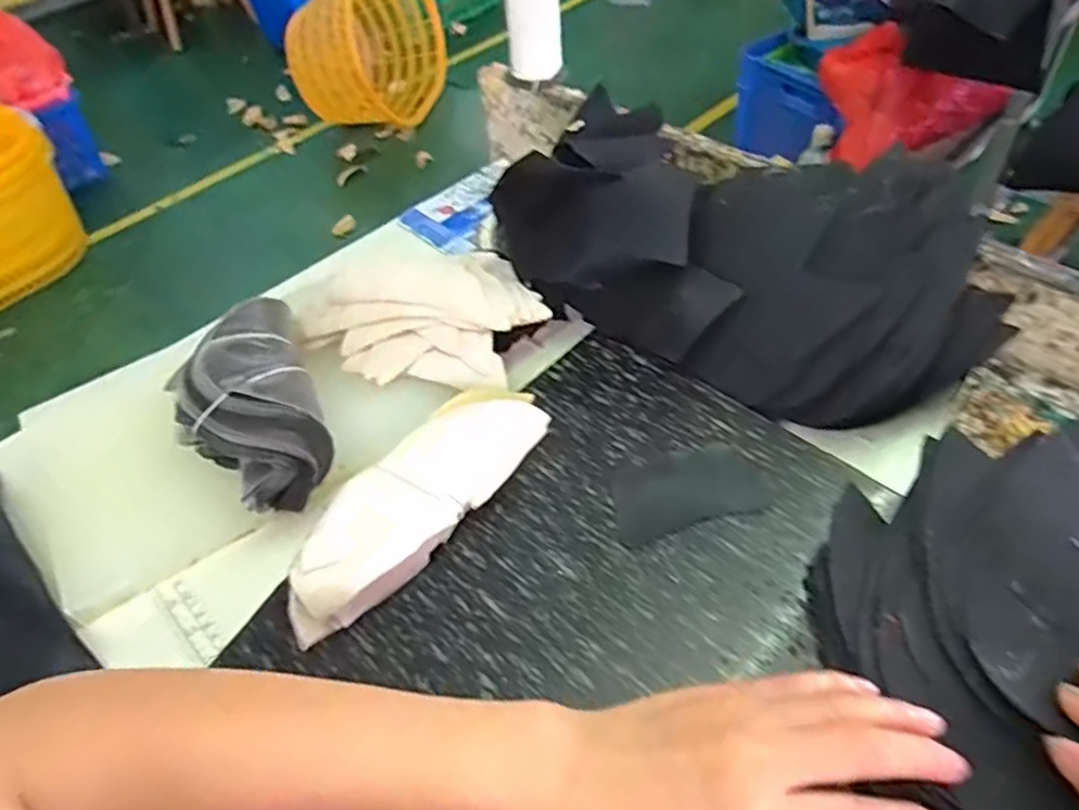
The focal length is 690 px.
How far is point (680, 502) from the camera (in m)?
0.428
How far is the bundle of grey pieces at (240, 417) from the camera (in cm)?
47.0
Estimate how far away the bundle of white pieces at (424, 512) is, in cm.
41.9
